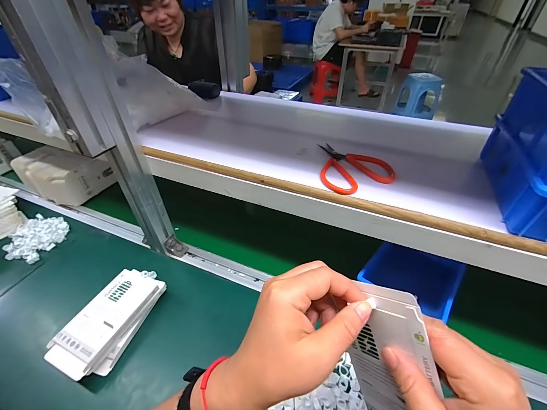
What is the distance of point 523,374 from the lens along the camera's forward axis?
40.0 centimetres

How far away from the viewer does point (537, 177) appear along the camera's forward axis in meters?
0.251

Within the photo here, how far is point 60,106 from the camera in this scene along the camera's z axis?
312 millimetres

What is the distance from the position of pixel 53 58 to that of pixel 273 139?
0.486 m

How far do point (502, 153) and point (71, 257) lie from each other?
0.757 metres

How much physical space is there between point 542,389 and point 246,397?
1.582ft

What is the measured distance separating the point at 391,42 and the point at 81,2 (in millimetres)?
2614

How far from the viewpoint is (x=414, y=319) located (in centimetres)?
18.1

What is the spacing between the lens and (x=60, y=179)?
2.057 feet

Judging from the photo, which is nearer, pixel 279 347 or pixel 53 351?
pixel 279 347

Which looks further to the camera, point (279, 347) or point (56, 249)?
point (56, 249)

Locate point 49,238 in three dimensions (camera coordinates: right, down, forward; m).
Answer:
(-0.481, 0.071, 0.563)

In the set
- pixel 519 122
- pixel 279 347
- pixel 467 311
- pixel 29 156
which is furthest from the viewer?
pixel 29 156

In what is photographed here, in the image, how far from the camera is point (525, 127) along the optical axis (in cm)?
30.0

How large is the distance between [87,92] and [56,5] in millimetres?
88

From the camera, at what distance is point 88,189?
65.5cm

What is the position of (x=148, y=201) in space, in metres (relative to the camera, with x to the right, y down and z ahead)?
(-0.224, -0.006, 0.468)

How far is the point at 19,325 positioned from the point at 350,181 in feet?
1.941

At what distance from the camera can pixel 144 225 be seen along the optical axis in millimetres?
497

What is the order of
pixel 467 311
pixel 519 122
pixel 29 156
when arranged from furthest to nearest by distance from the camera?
pixel 29 156, pixel 467 311, pixel 519 122

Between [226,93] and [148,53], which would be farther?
[148,53]

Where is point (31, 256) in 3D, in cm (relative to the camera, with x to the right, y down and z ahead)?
(-48.9, 10.5, 52.9)

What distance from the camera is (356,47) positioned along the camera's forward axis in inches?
92.60
